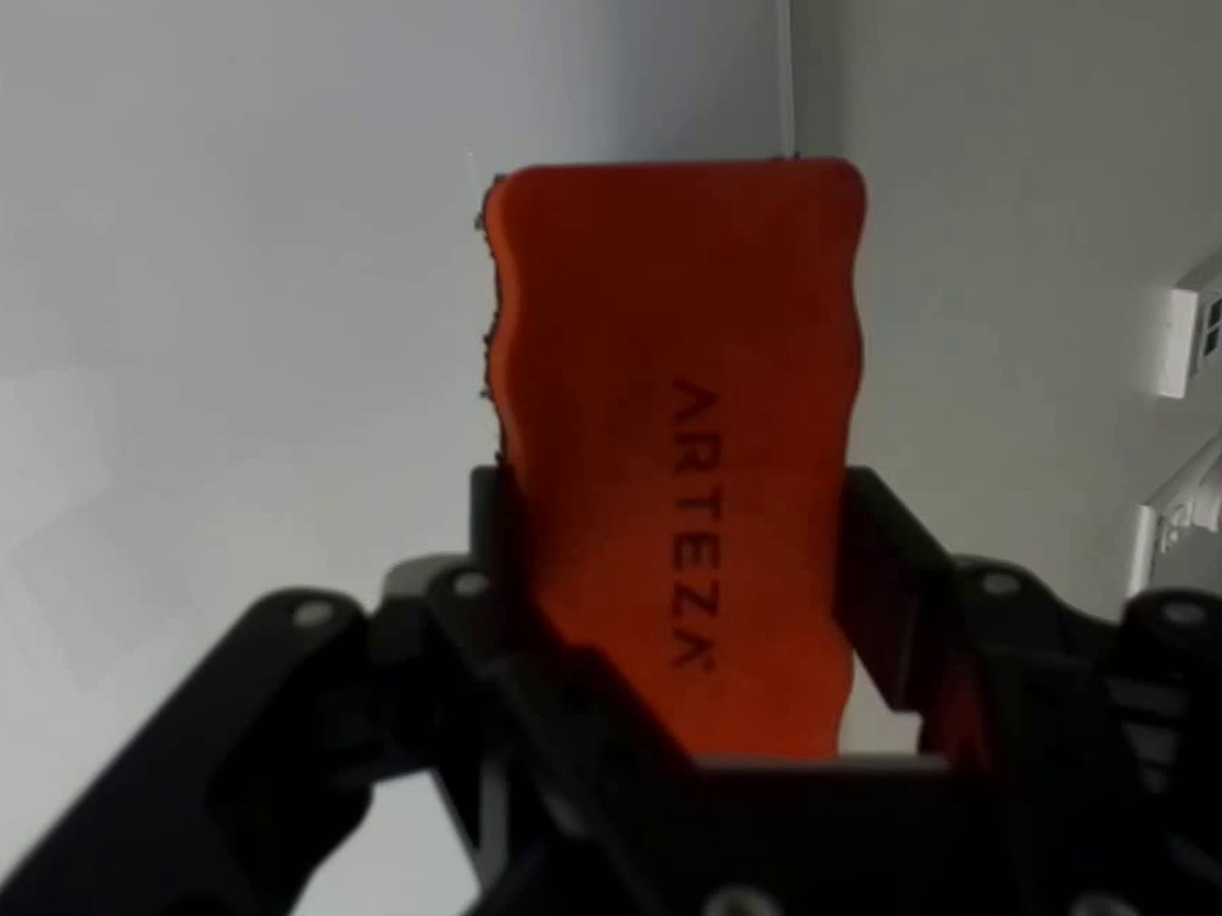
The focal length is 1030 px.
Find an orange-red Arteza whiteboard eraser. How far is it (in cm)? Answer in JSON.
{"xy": [674, 337], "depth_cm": 15.0}
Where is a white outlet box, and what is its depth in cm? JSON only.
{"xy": [1215, 305], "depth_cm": 61.3}
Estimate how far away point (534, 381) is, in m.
0.150
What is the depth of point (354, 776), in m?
0.118
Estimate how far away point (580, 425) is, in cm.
15.1
